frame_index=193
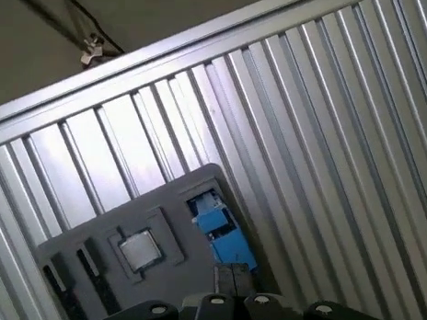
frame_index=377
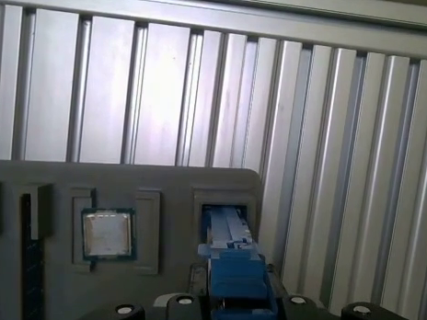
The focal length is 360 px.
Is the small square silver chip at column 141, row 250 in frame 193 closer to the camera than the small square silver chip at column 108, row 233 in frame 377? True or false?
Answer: False.
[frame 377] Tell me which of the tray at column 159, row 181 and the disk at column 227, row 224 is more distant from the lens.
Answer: tray
